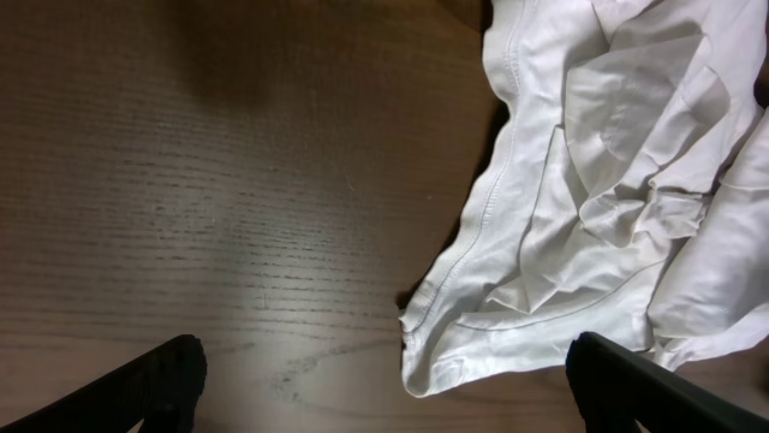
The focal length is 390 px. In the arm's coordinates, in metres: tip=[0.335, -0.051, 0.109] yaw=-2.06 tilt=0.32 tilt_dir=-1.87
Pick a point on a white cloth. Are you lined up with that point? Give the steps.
White cloth: pixel (623, 73)
Going straight down, the gripper lands at: (313, 195)
Offset right in the picture ≈ 0.147 m
Offset up in the picture ≈ 0.061 m
Picture right, in the arm's axes = (cos(yaw), sin(yaw)) = (cos(-2.06), sin(-2.06)) = (-0.470, -0.883)
Picture up, in the arm's axes = (-sin(yaw), cos(yaw)) = (0.883, -0.470)
Move = offset right × picture right + offset up × picture up = 0.147 × (-0.470, -0.883) + 0.061 × (0.883, -0.470) = (-0.015, -0.158) m
Goal = tip + move = (0.335, -0.051) + (-0.015, -0.158) = (0.320, -0.209) m
Length of the move = √((-0.015)² + (-0.158)²) = 0.159 m
Lined up (within 0.02 m)? 0.159 ≥ 0.02, so no
